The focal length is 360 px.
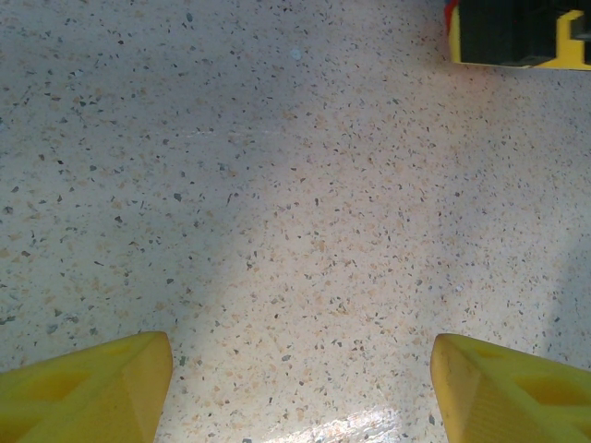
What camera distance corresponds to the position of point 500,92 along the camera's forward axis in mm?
283

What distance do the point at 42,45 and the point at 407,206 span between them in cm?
20.8

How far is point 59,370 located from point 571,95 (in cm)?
41.1

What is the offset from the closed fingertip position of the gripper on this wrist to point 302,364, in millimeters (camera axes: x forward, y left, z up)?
(80, -2, -35)

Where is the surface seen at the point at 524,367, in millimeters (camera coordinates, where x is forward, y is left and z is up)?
(70, -45, -29)

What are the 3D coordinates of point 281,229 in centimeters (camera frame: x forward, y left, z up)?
(18.7, 0.7, -0.4)

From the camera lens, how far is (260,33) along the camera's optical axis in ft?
0.699

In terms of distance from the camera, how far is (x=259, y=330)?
0.170m

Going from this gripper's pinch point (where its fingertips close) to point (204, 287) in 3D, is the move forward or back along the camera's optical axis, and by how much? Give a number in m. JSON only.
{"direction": "forward", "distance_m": 0.073}

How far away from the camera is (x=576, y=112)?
315 mm

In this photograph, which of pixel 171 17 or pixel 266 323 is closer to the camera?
pixel 266 323

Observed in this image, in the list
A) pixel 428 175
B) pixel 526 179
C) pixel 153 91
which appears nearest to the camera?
pixel 153 91

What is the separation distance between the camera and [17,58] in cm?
16.1

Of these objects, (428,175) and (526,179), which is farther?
(526,179)

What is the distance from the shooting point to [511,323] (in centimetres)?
22.7

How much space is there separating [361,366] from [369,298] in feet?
0.116

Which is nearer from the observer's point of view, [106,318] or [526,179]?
[106,318]

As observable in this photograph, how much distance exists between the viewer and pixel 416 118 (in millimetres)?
242

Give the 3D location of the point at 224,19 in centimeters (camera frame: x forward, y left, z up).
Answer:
(20.6, 4.1, 11.6)

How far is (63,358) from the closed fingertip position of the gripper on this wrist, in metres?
0.054

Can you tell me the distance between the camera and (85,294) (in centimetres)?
14.8

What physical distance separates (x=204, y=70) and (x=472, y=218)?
0.190 meters

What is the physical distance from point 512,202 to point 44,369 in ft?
0.920

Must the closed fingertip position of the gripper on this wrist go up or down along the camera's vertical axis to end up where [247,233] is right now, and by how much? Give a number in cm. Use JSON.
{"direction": "up", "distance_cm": 2.8}

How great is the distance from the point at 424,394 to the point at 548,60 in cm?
19.1

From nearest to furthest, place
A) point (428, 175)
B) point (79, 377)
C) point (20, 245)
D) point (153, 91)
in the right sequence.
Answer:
point (79, 377) < point (20, 245) < point (153, 91) < point (428, 175)

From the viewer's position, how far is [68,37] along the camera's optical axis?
17.2 centimetres
